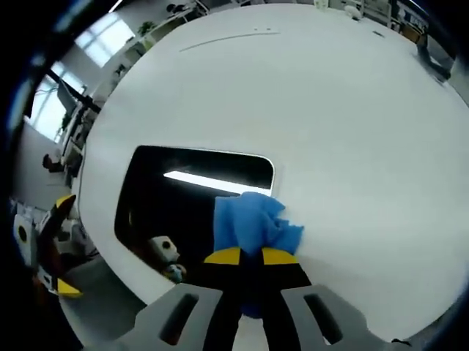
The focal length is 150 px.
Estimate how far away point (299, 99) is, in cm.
16.6
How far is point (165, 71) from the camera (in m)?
0.29
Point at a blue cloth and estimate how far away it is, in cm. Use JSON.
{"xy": [246, 223], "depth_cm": 10.9}
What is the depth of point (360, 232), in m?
0.11
